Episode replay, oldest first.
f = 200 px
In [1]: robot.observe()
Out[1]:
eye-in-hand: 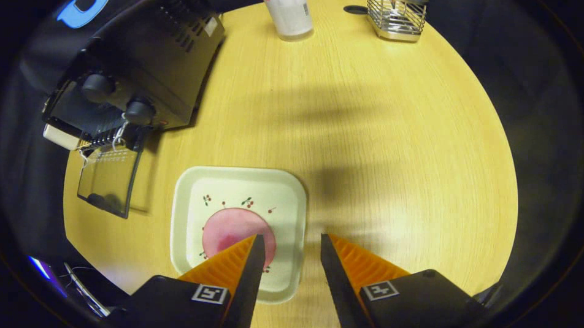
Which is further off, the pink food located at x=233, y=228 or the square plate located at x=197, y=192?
The square plate.

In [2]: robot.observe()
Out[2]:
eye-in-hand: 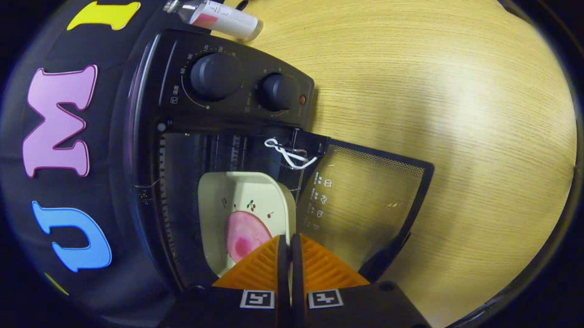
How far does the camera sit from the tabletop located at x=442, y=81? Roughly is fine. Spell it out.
Fourteen centimetres.

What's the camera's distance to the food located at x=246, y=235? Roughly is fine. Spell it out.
Nineteen centimetres.

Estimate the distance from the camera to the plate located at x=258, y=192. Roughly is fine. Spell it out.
Nineteen centimetres.

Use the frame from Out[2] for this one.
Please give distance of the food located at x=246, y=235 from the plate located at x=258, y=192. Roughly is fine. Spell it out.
Six centimetres.

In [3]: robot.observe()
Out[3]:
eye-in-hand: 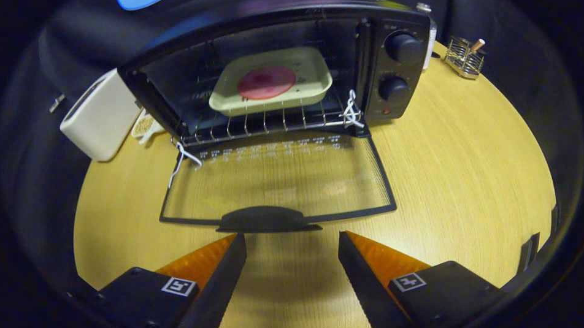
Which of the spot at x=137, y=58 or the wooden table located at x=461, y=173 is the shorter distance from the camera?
The spot at x=137, y=58.

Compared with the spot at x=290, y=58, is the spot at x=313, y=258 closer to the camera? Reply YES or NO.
YES.

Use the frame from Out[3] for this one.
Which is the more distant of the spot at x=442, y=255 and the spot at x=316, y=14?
The spot at x=442, y=255.

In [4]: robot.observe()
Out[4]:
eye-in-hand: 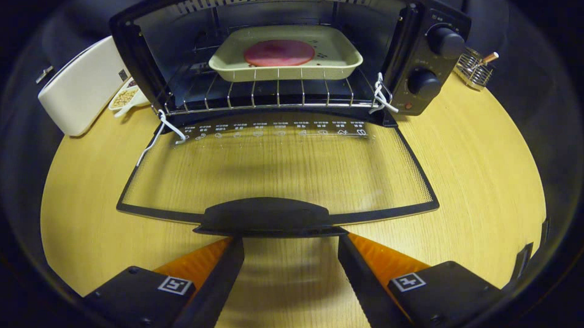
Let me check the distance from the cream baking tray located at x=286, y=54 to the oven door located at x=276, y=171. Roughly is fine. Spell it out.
Fifteen centimetres.

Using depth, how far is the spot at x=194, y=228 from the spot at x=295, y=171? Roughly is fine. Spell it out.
Twelve centimetres.

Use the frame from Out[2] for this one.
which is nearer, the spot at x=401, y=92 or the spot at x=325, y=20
The spot at x=401, y=92.

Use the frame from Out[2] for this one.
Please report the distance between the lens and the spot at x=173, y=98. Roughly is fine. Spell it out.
Ten centimetres.

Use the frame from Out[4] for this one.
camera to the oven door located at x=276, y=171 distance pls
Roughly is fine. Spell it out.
Twenty-one centimetres.

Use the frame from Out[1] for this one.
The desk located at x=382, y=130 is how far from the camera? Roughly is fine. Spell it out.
Eighteen centimetres.

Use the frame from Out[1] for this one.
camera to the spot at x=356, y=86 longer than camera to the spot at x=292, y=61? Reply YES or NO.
NO.

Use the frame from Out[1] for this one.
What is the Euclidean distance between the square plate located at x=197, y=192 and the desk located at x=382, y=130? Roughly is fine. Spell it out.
Twenty-two centimetres.

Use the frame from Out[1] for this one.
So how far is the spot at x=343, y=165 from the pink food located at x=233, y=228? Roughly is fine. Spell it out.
Thirteen centimetres.

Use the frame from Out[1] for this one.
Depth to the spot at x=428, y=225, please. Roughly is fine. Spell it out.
Fifteen centimetres.

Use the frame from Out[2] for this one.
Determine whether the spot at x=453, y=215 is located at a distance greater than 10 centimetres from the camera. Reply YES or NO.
YES.

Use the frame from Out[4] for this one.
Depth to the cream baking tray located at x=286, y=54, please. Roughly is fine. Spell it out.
Nineteen centimetres.

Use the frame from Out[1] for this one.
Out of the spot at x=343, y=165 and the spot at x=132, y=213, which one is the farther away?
The spot at x=132, y=213.

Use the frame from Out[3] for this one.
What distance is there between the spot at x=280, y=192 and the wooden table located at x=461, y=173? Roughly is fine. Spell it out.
Twenty-six centimetres.

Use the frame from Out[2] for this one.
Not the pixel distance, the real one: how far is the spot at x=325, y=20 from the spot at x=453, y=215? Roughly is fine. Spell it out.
Thirty-two centimetres.

